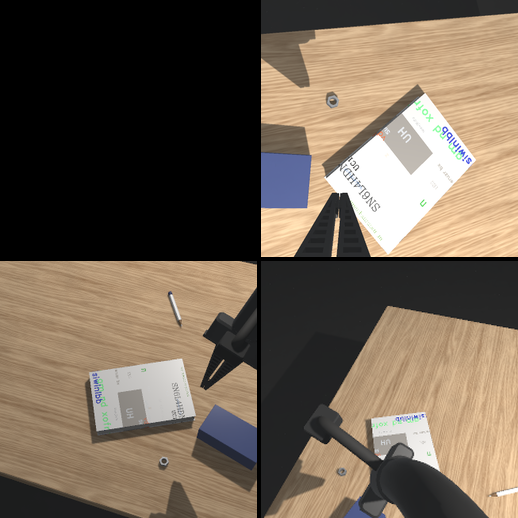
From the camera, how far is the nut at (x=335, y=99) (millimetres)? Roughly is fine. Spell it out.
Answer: Three hundred twenty-two millimetres
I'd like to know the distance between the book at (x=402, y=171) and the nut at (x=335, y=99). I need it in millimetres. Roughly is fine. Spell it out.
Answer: One hundred forty-five millimetres
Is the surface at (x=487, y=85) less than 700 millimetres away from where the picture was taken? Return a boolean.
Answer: True
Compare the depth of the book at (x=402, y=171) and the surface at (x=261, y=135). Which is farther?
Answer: The book at (x=402, y=171)
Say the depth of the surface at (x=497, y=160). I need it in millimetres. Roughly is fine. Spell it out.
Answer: Four hundred twenty-nine millimetres
